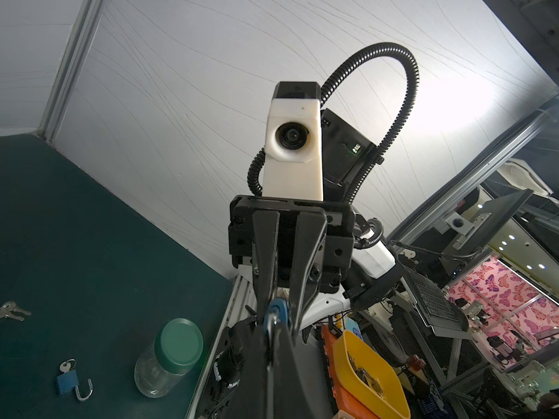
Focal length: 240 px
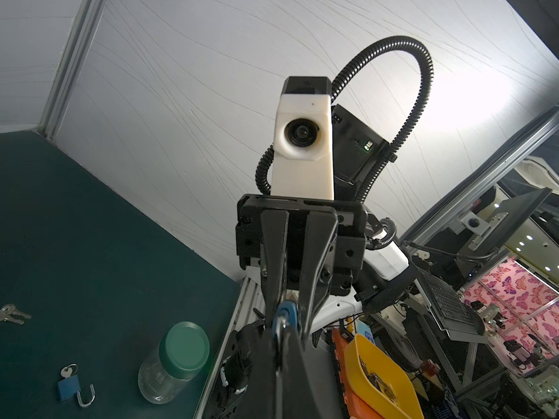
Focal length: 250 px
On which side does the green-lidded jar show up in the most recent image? left
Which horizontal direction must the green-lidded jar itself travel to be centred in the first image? right
